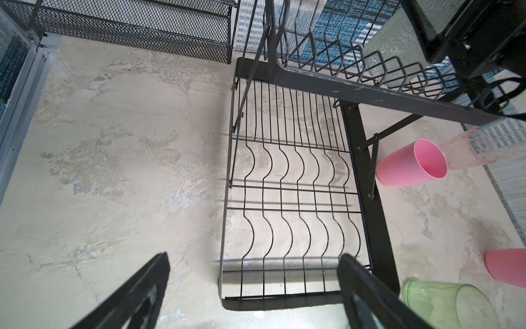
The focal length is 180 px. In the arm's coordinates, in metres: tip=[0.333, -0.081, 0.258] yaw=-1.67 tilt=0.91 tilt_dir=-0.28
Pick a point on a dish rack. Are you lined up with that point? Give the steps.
Dish rack: pixel (304, 213)
Going straight down, the gripper lands at: (218, 254)
Gap right in the image ≈ 0.158 m
Gap up in the image ≈ 0.065 m
Image right, in the arm's axes = (cos(yaw), sin(yaw)) = (cos(-1.67), sin(-1.67)) = (-0.099, -0.995)
Image up, in the arm's axes = (-sin(yaw), cos(yaw)) = (0.995, -0.099)
Move = gap right × image right + gap up × image up = 0.158 × (-0.099, -0.995) + 0.065 × (0.995, -0.099) = (0.049, -0.164) m
New position = tip + move = (0.333, -0.081) + (0.049, -0.164) = (0.382, -0.245) m
Length of the move = √(0.049² + (-0.164)²) = 0.171 m
Lined up (within 0.02 m)? 0.171 ≥ 0.02, so no
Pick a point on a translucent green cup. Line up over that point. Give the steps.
Translucent green cup: pixel (452, 305)
Going straight down, the gripper lands at: (218, 254)
Gap right in the image ≈ 0.357 m
Gap up in the image ≈ -0.069 m
Image right, in the arm's axes = (cos(yaw), sin(yaw)) = (cos(-1.67), sin(-1.67)) = (-0.099, -0.995)
Image up, in the arm's axes = (-sin(yaw), cos(yaw)) = (0.995, -0.099)
Move = gap right × image right + gap up × image up = 0.357 × (-0.099, -0.995) + (-0.069) × (0.995, -0.099) = (-0.104, -0.348) m
New position = tip + move = (0.333, -0.081) + (-0.104, -0.348) = (0.229, -0.429) m
Length of the move = √((-0.104)² + (-0.348)²) = 0.363 m
Lined up before moving (within 0.02 m)? 0.363 ≥ 0.02, so no
